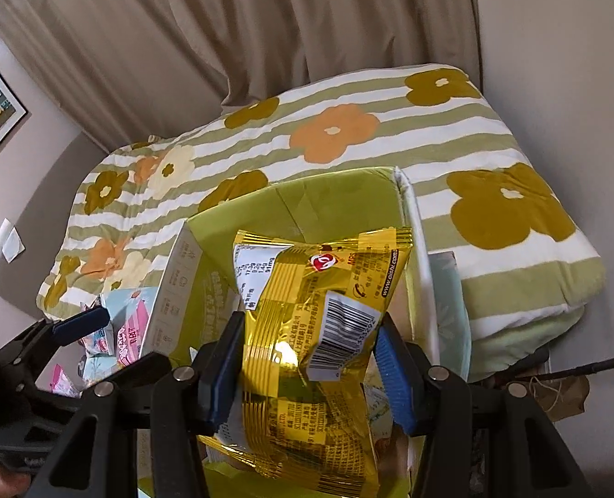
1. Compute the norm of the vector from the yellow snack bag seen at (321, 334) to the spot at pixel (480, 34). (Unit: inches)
50.5 in.
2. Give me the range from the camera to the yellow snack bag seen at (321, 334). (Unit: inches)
3.7 in.
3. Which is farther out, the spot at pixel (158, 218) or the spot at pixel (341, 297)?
The spot at pixel (158, 218).
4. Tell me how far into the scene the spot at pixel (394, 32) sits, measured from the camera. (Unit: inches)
35.7 in.
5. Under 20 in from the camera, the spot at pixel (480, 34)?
No.
